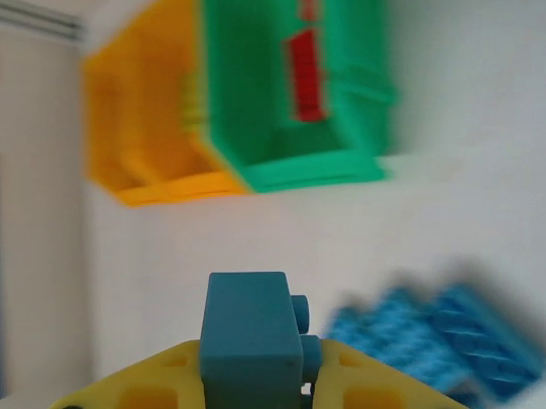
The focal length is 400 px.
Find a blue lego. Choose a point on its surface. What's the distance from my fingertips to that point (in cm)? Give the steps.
Where the fingertips would meet: pixel (260, 363), depth ~ 9.4 cm
Blue lego: pixel (506, 363), depth ~ 21.0 cm
Ahead = object depth - fingertip depth = 21.0 - 9.4 = 11.6 cm
Right of the fingertips ~ 13.3 cm
Down from the fingertips ~ 4.2 cm
Total distance = sqrt(ahead**2 + right**2 + down**2) = sqrt(11.6**2 + 13.3**2 + 4.2**2) = 18.1 cm
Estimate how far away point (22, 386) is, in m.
0.677
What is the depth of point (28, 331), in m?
0.684
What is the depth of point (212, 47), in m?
0.295
